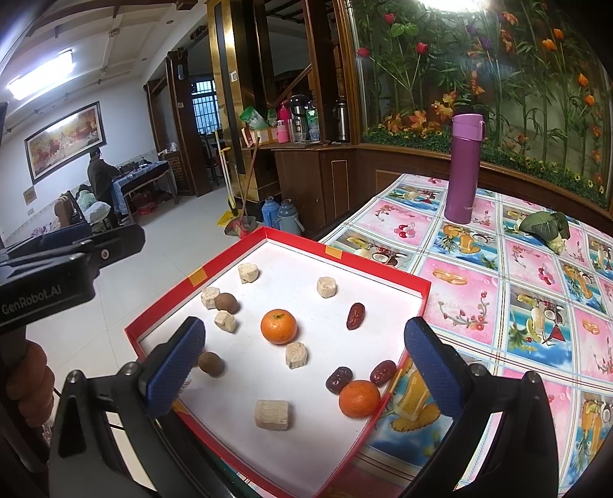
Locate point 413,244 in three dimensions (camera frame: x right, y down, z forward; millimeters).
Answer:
(182, -14, 363)

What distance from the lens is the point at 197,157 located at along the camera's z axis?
322.3 cm

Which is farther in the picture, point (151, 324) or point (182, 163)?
point (182, 163)

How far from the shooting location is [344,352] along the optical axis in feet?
0.697

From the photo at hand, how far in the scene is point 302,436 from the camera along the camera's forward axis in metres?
0.146

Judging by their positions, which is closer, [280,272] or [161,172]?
[280,272]

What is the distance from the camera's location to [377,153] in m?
1.309

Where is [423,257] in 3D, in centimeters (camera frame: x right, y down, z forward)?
(18.5, 0.7, 33.3)

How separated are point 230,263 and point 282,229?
1413 mm

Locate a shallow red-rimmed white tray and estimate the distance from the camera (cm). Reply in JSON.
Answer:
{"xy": [345, 264], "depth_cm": 31.1}

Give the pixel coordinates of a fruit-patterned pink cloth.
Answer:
(536, 306)

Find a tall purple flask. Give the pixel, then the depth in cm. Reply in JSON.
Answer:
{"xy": [464, 168], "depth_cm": 34.7}

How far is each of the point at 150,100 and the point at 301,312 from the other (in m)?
5.131

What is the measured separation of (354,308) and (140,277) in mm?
2121

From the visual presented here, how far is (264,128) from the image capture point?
1.735 metres

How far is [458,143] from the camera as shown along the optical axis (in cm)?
33.2

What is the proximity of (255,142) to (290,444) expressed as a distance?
200.6 cm

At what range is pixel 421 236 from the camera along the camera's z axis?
38.3 cm

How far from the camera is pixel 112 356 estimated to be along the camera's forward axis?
1.028 meters

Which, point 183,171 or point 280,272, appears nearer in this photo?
point 280,272
